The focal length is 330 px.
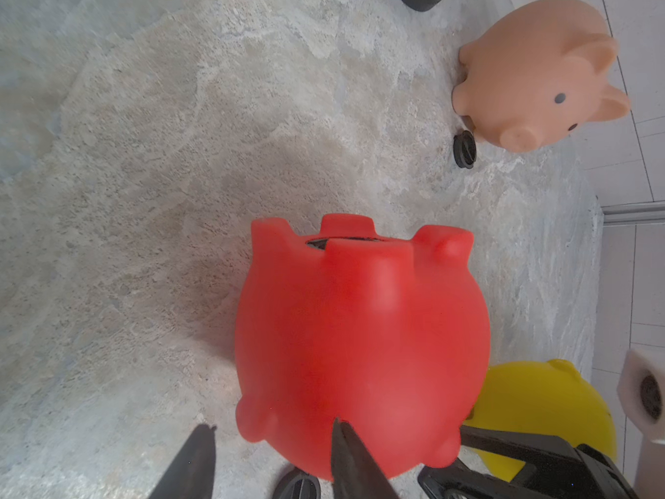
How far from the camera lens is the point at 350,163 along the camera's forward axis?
235 millimetres

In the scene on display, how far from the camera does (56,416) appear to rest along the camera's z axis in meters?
0.11

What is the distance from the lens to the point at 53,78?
11.0 cm

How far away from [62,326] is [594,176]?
892mm

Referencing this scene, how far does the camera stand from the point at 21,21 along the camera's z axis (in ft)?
0.34

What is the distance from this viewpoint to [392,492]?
0.07 metres

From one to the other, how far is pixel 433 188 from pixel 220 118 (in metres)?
0.21

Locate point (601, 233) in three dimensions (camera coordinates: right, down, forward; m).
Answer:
(0.567, -0.032, 0.823)

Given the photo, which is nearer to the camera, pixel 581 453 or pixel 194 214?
pixel 194 214

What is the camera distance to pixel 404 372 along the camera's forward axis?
0.11 metres

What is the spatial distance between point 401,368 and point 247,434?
2.42 inches

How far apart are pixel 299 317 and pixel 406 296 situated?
1.42 inches

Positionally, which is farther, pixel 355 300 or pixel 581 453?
pixel 581 453

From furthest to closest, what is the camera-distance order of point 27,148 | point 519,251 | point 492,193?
1. point 519,251
2. point 492,193
3. point 27,148

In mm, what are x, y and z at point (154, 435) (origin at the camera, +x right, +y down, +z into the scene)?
(-81, 79, 137)

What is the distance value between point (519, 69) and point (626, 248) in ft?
2.28

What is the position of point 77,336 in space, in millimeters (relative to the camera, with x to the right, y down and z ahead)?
(-102, 33, 116)

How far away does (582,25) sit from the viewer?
0.28m

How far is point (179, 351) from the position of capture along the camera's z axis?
14.6 cm

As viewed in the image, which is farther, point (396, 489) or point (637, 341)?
point (637, 341)

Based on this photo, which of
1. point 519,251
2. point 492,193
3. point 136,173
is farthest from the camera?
point 519,251

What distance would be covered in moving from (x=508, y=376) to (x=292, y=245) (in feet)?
0.99

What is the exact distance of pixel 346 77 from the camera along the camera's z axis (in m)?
0.23
